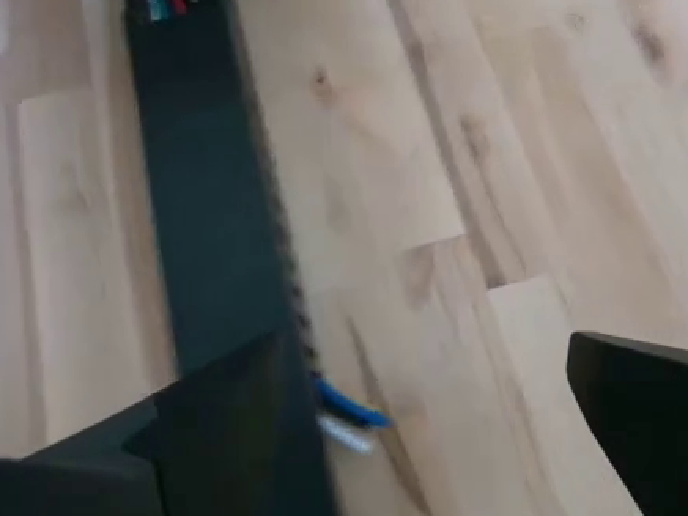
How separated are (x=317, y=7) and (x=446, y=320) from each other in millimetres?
203

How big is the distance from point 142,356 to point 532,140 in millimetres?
231

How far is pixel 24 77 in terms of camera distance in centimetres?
31.1

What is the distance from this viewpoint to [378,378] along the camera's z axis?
24.3cm

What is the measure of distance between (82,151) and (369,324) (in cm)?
18.8

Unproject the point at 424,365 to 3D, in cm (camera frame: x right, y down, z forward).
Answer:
(3.9, 5.2, 24.2)

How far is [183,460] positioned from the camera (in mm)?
69

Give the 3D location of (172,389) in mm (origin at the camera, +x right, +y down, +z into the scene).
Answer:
(-27, 20, 81)

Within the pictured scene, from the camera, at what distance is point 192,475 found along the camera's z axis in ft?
0.233

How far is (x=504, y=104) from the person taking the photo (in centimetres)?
27.9

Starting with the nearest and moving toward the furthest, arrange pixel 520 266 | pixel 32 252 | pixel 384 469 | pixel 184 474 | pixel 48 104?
pixel 184 474
pixel 384 469
pixel 520 266
pixel 32 252
pixel 48 104

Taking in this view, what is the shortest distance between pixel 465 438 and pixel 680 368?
0.553ft

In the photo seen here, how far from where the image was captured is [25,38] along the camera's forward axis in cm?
31.9

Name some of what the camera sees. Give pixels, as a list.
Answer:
- tray [211, 214]

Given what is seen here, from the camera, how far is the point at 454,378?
0.239 metres

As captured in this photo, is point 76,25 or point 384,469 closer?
point 384,469

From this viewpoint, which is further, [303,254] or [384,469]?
[303,254]

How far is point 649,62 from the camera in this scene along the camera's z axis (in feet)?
0.913
